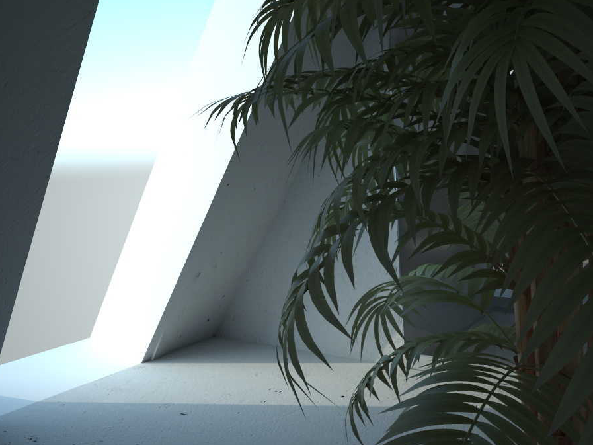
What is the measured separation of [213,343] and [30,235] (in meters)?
1.26

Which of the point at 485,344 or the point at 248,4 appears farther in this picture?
the point at 248,4

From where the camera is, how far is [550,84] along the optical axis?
441 mm

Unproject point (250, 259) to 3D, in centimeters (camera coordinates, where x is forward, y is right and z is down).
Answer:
(261, -20, 17)

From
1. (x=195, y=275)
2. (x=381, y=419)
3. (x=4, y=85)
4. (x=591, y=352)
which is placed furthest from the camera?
(x=195, y=275)

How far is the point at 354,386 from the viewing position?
206 cm

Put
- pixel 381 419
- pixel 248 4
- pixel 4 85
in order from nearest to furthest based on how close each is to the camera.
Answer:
1. pixel 4 85
2. pixel 381 419
3. pixel 248 4

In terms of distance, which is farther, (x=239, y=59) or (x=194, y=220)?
(x=194, y=220)

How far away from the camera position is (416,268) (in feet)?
7.03

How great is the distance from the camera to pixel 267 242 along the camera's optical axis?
8.42 feet

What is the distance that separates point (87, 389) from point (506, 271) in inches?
74.6

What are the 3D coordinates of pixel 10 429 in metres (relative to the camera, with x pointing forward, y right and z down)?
(1.90, -0.93, 0.67)

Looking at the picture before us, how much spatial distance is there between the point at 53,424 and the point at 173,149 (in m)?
1.04

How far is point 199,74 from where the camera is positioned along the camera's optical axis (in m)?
2.09

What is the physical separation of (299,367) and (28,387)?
1970 mm

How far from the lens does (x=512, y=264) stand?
0.51 metres

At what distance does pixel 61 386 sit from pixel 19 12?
4.98 feet

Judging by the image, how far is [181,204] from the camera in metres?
2.22

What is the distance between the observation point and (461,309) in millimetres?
2056

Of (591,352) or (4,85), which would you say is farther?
(4,85)

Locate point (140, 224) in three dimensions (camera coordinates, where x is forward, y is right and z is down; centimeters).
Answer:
(239, -63, 1)

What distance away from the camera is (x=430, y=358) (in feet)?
7.03

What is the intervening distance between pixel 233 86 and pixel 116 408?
3.85ft
